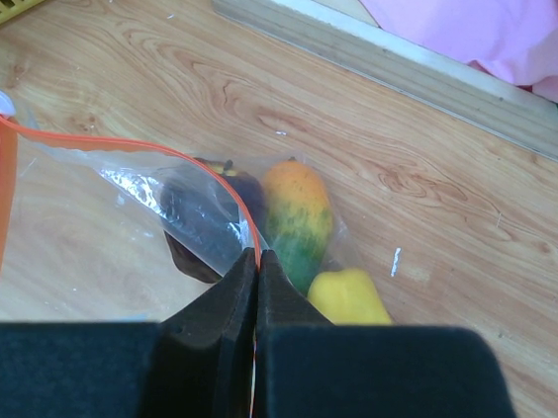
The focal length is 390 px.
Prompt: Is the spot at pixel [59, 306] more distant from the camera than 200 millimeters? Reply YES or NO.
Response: YES

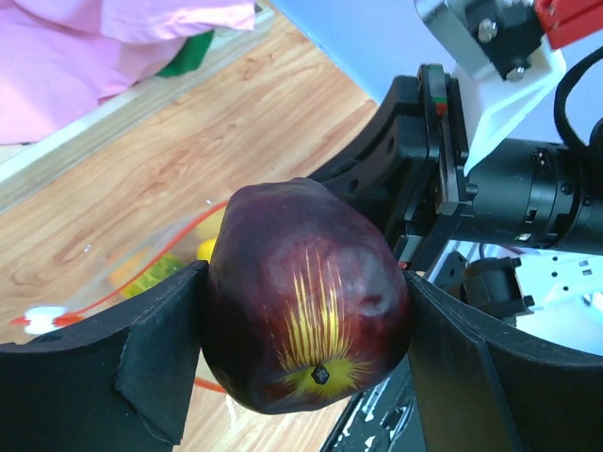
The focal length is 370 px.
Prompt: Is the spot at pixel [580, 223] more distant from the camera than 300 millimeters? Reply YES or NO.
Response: NO

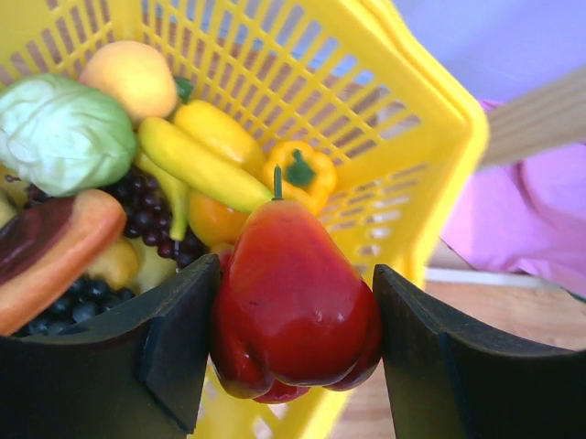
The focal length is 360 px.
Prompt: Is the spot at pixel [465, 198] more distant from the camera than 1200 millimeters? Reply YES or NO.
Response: NO

